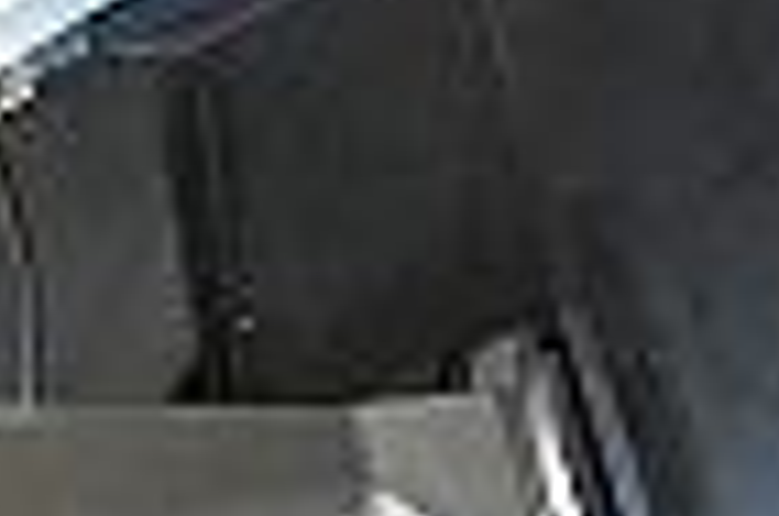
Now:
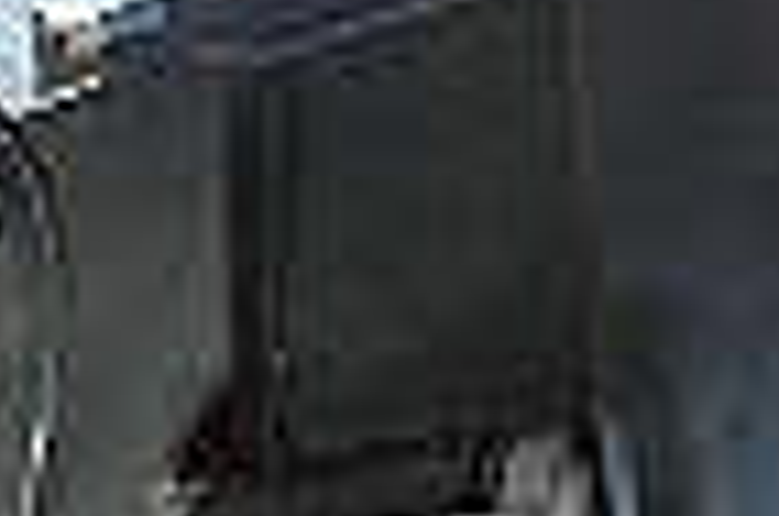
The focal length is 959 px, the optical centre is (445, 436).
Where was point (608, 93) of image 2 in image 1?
[523, 10]
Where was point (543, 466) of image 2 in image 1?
[510, 357]
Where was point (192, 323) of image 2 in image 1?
[154, 306]
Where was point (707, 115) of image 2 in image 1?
[620, 13]
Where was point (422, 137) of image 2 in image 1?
[352, 92]
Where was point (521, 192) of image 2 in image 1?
[455, 126]
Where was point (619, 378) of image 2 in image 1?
[576, 279]
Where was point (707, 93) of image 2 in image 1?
out of view
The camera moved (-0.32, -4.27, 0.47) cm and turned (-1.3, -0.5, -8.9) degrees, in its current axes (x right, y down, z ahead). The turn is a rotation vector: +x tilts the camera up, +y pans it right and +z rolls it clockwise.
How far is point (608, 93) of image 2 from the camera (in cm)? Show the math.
Same point in image 1: (523, 10)
Lens distortion: small
With the camera's turn undone = (523, 10) rotated by (1.3, 0.5, 8.9) degrees = (600, 1)
Parallax in y = 1 - 93 = -92 px
Pixels from centre = 1 - 436 = -435 px
Depth = (focal length * move down - pixels from centre * move ahead) / parallax = (959 * (-4.27) - (-435) * 0.47) / (-92) = (-4094.93 - (-204.45)) / (-92) = -3890.48 / (-92) = 42.3 cm
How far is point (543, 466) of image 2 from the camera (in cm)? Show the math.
Same point in image 1: (510, 357)
Lens distortion: small
With the camera's turn undone = (510, 357) rotated by (1.3, 0.5, 8.9) degrees = (532, 347)
Parallax in y = 347 - 466 = -119 px
Pixels from centre = 347 - 436 = -89 px
Depth = (focal length * move down - pixels from centre * move ahead) / parallax = (959 * (-4.27) - (-89) * 0.47) / (-119) = (-4094.93 - (-41.83)) / (-119) = -4053.1 / (-119) = 34.1 cm
